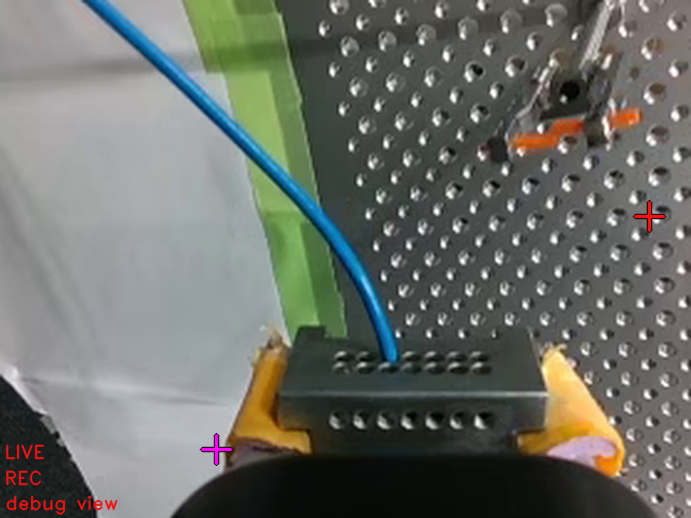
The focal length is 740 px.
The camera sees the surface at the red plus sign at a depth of 0.353 meters.
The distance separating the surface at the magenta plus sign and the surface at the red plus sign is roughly 0.363 meters.
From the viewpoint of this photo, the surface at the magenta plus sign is 0.567 meters away.
